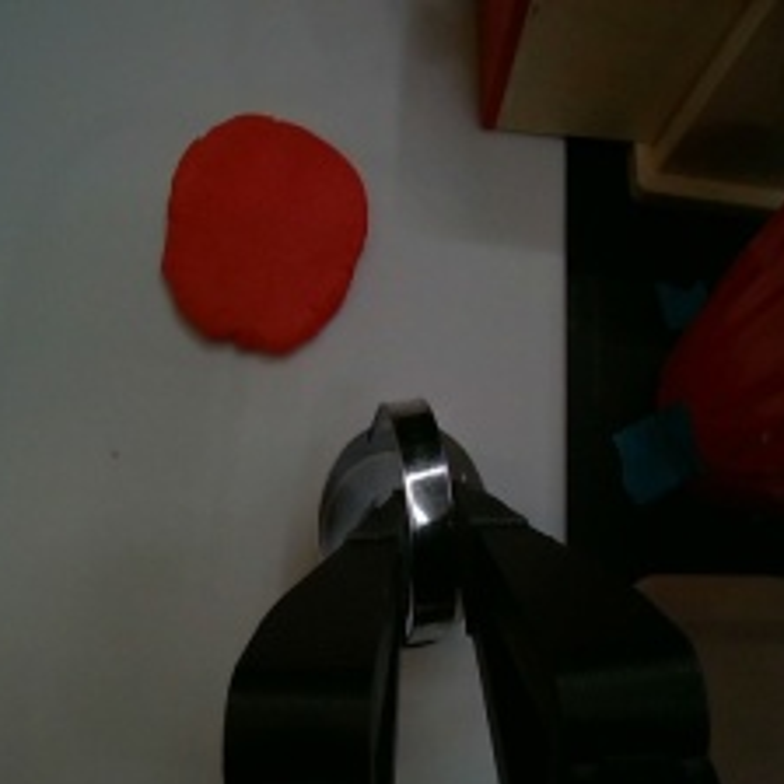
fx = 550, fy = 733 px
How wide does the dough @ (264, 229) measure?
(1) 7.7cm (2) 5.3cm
1
